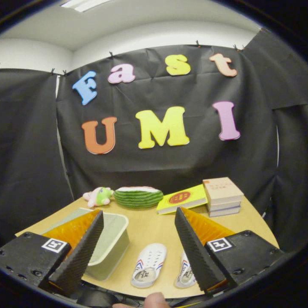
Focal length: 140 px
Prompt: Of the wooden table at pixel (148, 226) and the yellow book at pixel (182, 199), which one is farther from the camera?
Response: yellow book

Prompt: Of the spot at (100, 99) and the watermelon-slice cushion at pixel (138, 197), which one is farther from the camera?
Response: spot at (100, 99)

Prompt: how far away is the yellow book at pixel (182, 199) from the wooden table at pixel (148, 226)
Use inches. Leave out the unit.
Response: 9.4

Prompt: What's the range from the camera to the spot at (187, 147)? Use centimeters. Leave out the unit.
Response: 89.9

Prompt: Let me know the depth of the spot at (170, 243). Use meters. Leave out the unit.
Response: 0.425

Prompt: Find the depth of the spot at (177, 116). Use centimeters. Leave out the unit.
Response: 88.6

